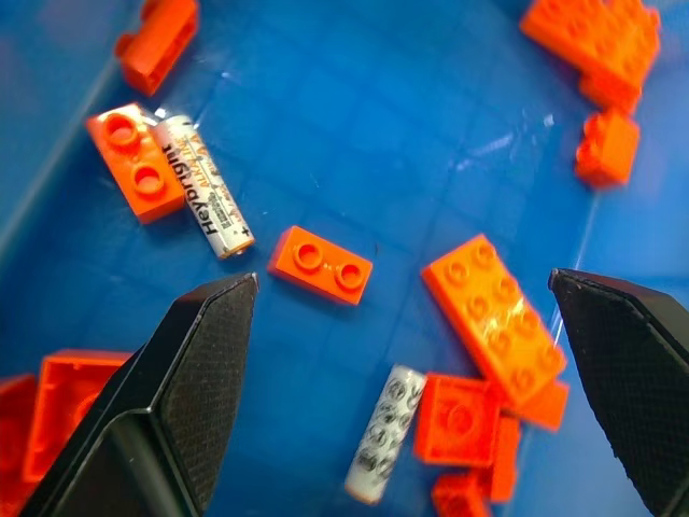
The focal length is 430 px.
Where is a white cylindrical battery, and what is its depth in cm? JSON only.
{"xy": [377, 455], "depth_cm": 14.5}
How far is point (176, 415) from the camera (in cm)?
6.2
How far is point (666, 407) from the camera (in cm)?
6.7
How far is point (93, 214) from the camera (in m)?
0.129
